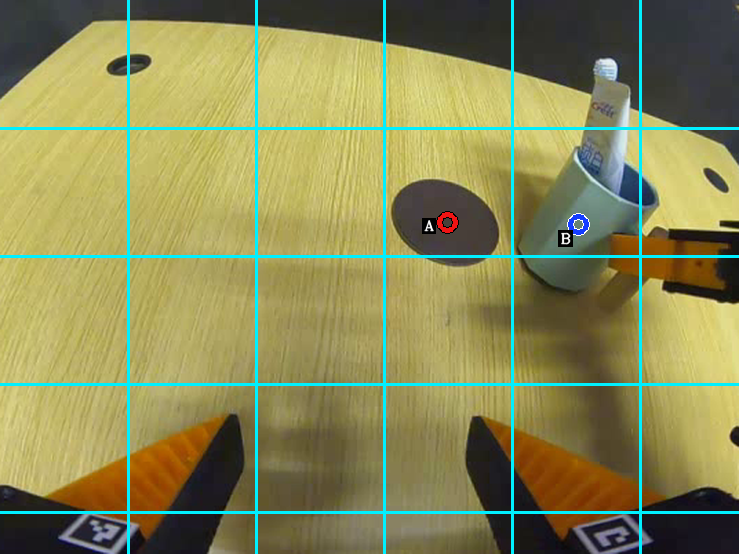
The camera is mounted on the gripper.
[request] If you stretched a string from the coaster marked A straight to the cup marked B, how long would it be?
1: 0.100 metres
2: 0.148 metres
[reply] 1
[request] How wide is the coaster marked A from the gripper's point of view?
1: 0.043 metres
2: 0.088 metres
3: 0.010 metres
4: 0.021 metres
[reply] 2
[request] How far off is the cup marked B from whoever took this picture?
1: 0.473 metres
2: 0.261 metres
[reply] 2
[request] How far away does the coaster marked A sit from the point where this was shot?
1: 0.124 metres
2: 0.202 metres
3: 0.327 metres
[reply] 3
